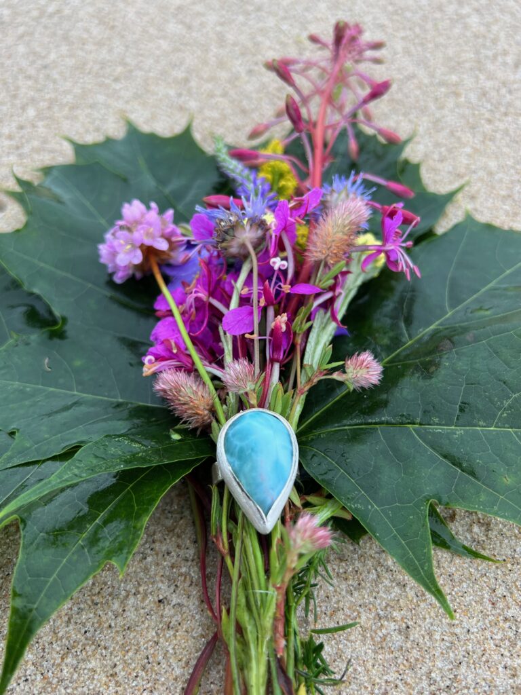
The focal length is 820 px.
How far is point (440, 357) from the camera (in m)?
0.20
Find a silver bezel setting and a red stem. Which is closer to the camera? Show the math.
Silver bezel setting: at (241, 493), depth ≈ 17.3 cm
Red stem: at (201, 550), depth ≈ 19.8 cm
Comparison: 17.3 < 19.8
Closer: silver bezel setting
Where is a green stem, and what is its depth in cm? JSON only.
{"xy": [187, 339], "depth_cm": 18.8}
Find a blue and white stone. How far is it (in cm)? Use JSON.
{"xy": [259, 463], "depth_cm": 17.3}
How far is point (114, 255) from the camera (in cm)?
20.9
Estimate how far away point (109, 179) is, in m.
0.23
